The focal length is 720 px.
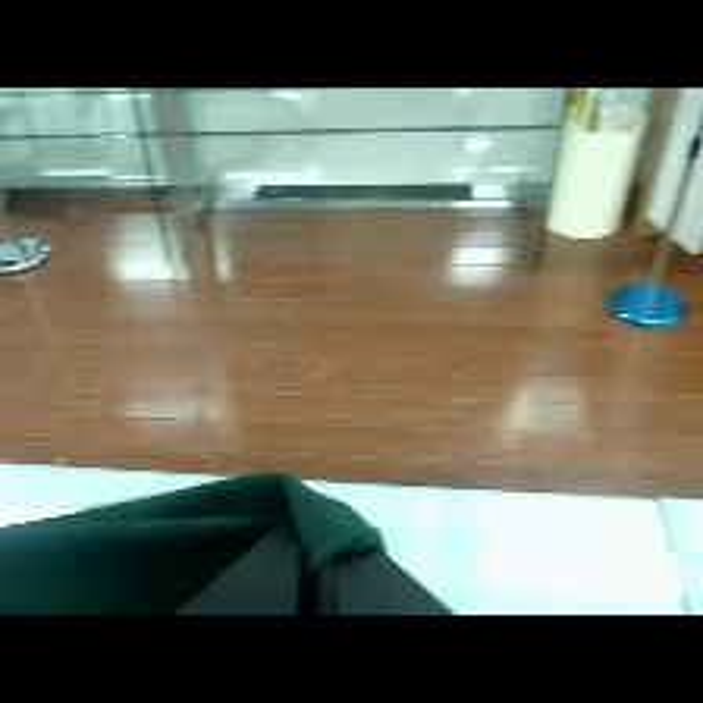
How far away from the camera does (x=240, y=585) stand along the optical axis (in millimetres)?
142

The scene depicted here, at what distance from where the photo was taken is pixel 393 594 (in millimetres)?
138

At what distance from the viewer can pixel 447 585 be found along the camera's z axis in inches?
31.21

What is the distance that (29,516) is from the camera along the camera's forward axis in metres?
0.906
